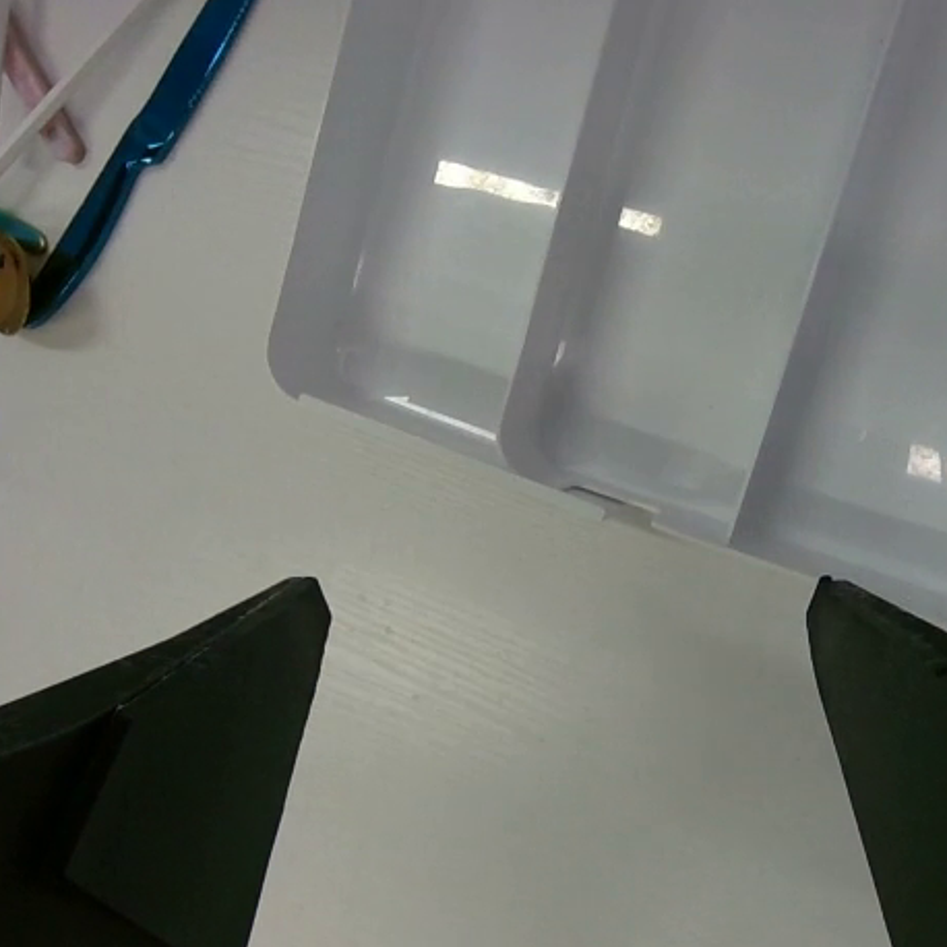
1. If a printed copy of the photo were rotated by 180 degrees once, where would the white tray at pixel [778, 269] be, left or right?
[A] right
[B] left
B
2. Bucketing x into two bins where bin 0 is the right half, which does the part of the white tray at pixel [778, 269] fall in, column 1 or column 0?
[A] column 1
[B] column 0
B
